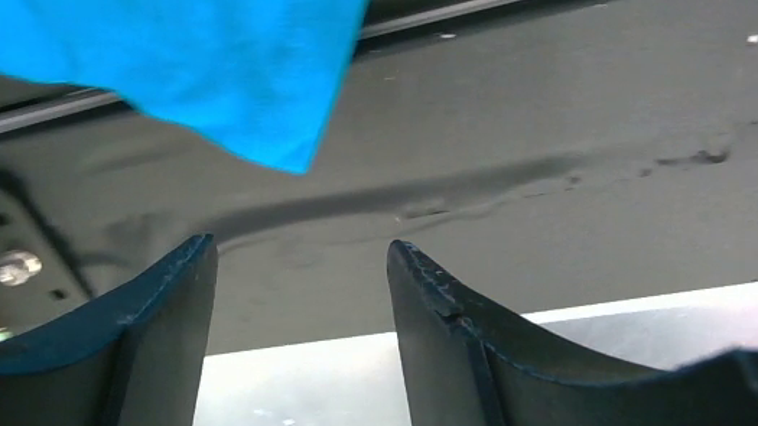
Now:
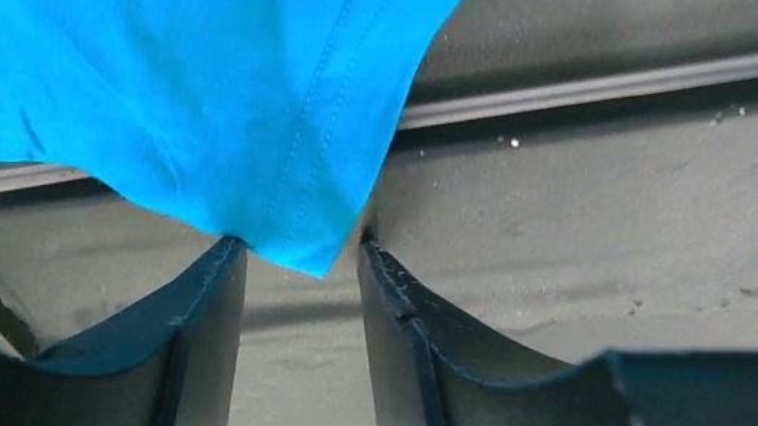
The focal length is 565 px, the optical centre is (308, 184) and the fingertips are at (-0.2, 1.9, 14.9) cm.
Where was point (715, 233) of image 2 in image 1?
[624, 107]
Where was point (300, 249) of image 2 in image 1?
[284, 148]
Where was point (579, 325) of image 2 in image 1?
[528, 206]
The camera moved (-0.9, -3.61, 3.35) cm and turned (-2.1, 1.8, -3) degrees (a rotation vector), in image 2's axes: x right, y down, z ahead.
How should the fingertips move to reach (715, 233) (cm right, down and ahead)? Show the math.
Same point in image 1: (624, 107)
Lens distortion: small
Without the rotation = (624, 107) rotated by (2.1, -1.8, 3) degrees = (607, 103)
Parallax in y = 103 - 233 = -130 px
Pixels from centre = 103 - 184 = -81 px
Depth = (focal length × move down - pixels from centre × move ahead) / parallax = (565 × (-3.61) - (-81) × 3.35) / (-130) = (-2039.65 - (-271.35)) / (-130) = -1768.3 / (-130) = 13.6 cm
Right of the camera = (x - centre x) × depth / focal length = (715 - 308) × 13.6 / 565 = 9.8 cm
Down from the camera = (y - centre y) × depth / focal length = (233 - 184) × 13.6 / 565 = 1.2 cm
Offset = (right, down, depth) - fingertips = (9.8, 1.2, 13.6) - (-0.2, 1.9, 14.9) = (10.0, -0.7, -1.3) cm
Would closing now pinch that exact spot? no
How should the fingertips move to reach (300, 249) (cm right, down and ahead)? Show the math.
Same point in image 1: (284, 148)
Lens distortion: small
Without the rotation = (284, 148) rotated by (2.1, -1.8, 3) degrees = (269, 125)
Parallax in y = 125 - 249 = -124 px
Pixels from centre = 125 - 184 = -59 px
Depth = (focal length × move down - pixels from centre × move ahead) / parallax = (565 × (-3.61) - (-59) × 3.35) / (-124) = (-2039.65 - (-197.65)) / (-124) = -1842 / (-124) = 14.9 cm
Right of the camera = (x - centre x) × depth / focal length = (300 - 308) × 14.9 / 565 = -0.2 cm
Down from the camera = (y - centre y) × depth / focal length = (249 - 184) × 14.9 / 565 = 1.7 cm
Offset = (right, down, depth) - fingertips = (-0.2, 1.7, 14.9) - (-0.2, 1.9, 14.9) = (0.0, -0.2, 0.0) cm
Would closing now pinch that exact spot? yes
